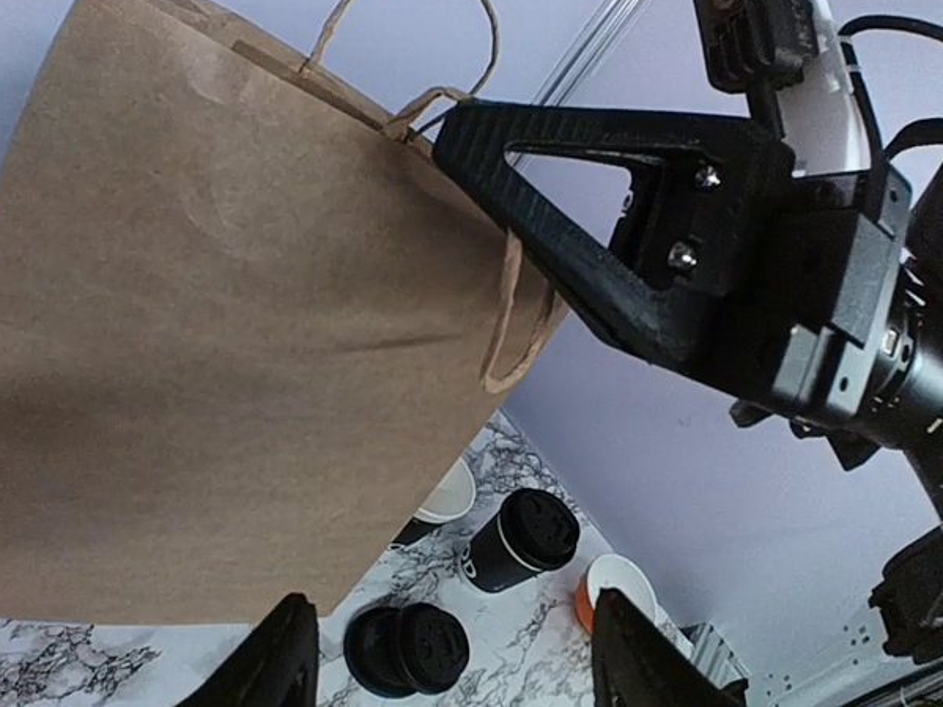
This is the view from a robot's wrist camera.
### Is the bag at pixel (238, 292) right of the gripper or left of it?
left

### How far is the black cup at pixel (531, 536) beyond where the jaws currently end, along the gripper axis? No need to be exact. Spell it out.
twenty-eight centimetres

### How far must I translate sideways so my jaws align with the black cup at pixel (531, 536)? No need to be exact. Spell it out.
seven centimetres to the right

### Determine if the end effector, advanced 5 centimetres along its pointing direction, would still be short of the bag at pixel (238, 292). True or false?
true

